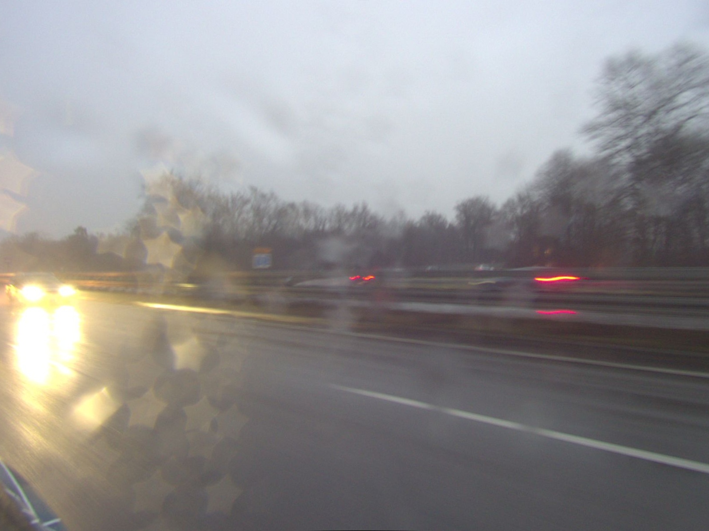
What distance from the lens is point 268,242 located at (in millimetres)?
41464

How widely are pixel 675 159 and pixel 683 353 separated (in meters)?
37.2

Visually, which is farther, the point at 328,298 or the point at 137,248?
the point at 137,248

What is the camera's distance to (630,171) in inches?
1519

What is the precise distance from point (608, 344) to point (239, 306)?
1227cm

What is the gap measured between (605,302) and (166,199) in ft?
234

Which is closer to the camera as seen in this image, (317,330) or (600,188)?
(317,330)

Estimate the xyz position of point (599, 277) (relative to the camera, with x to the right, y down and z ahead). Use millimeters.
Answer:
(4804, 229, 8526)

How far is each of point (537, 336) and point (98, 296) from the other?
78.5 feet

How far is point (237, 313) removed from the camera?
15054 millimetres

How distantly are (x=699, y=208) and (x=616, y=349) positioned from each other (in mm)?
35010

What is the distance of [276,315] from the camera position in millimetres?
13601

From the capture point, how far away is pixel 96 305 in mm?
20816

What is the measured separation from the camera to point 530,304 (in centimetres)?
923

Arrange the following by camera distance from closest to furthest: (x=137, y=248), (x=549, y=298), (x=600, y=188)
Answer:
(x=549, y=298)
(x=600, y=188)
(x=137, y=248)

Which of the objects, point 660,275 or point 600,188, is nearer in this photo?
point 660,275

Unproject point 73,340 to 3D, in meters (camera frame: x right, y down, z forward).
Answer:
(-6.30, 1.62, 10.10)

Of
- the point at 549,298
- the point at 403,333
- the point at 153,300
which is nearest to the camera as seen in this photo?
the point at 549,298

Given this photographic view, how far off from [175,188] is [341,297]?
64759mm

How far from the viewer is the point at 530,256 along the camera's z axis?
9447 mm

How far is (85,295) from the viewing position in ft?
85.0

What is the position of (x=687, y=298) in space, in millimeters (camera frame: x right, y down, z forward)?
(5657, 539, 7376)

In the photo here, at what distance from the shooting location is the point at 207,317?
14307 millimetres
